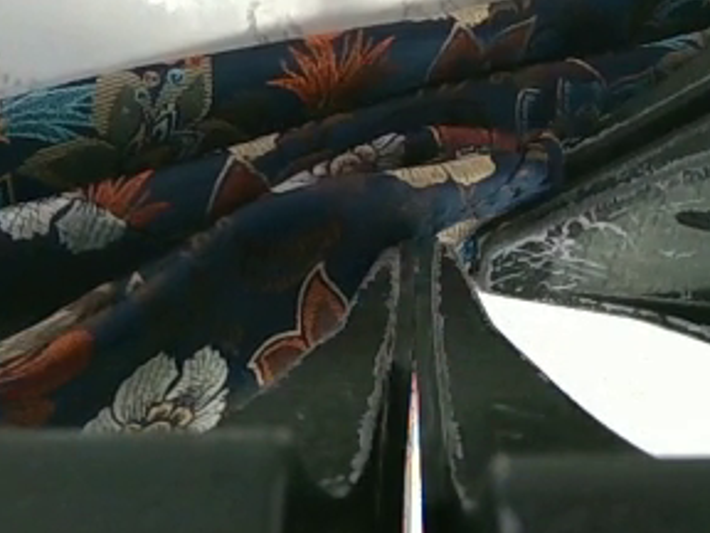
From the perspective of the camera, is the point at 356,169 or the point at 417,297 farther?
the point at 356,169

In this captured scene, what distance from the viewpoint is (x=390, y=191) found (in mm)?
146

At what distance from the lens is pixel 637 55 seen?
17.8 centimetres

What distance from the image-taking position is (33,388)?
0.131m

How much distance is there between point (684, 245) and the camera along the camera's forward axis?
152 millimetres

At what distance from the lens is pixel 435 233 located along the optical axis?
0.151 m

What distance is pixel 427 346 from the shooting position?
0.103 metres

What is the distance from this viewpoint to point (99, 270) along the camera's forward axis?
0.142m

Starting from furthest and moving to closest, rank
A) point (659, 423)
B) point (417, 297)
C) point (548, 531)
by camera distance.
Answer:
point (659, 423), point (417, 297), point (548, 531)

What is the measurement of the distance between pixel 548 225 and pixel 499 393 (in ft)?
0.223

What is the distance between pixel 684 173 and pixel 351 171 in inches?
2.01

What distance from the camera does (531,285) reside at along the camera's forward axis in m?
0.161

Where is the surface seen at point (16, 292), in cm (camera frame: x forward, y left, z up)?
(13.8, 4.6, -0.3)

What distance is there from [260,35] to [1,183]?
4.4 cm

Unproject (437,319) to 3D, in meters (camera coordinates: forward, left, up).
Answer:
(0.110, -0.009, -0.006)

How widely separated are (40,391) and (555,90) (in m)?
0.098

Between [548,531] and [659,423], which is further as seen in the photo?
[659,423]

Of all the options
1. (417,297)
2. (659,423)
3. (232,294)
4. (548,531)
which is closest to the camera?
(548,531)

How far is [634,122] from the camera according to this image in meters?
0.156

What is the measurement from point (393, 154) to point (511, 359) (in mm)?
65

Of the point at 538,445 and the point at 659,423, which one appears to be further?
the point at 659,423

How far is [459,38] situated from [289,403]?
0.302ft

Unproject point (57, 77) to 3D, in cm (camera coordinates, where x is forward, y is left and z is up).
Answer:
(13.9, 4.2, 2.7)
